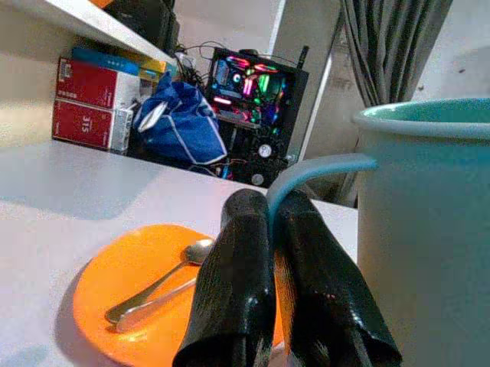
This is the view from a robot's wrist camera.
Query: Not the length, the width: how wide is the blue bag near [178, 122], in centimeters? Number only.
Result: 26.7
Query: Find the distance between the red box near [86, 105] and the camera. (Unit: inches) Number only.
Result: 32.2
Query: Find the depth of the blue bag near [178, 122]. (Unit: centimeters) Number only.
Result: 89.5
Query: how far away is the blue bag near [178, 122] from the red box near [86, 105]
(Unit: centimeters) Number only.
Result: 24.2
